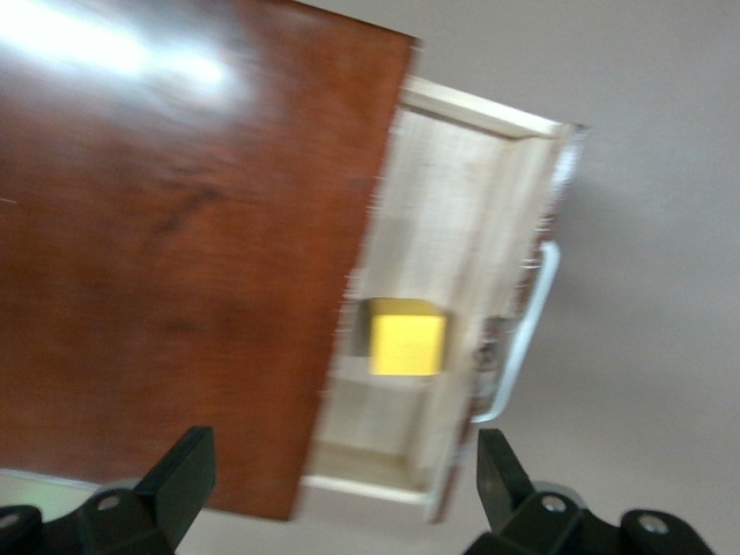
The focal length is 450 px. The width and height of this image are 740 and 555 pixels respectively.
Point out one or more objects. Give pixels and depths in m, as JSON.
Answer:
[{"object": "box", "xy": [174, 232], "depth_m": 0.274}, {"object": "block", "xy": [405, 337], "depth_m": 0.340}, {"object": "tray", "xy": [445, 208], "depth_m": 0.373}]

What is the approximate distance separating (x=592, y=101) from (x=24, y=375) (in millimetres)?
554

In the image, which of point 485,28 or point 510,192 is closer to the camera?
point 510,192

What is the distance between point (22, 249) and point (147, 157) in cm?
9.9

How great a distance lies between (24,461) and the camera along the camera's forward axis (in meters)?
0.31

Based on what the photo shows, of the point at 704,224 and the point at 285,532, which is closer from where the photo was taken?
the point at 704,224

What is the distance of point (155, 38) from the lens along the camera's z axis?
0.25 metres

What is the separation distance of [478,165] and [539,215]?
0.08 m

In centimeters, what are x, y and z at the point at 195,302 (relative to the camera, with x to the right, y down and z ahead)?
(-11.4, 1.3, 28.6)

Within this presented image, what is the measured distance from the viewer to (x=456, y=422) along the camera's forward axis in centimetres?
36.2

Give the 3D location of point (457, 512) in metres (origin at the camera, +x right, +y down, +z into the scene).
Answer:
(0.111, 0.305, 0.589)

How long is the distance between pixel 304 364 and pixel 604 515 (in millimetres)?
537

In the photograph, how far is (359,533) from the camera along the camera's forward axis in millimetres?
590

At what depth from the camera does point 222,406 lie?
0.996ft

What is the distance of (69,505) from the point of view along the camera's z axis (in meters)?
0.56

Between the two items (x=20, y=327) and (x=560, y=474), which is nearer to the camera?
(x=20, y=327)

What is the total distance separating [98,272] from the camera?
27.8cm

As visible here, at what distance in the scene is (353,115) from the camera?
26.3 cm
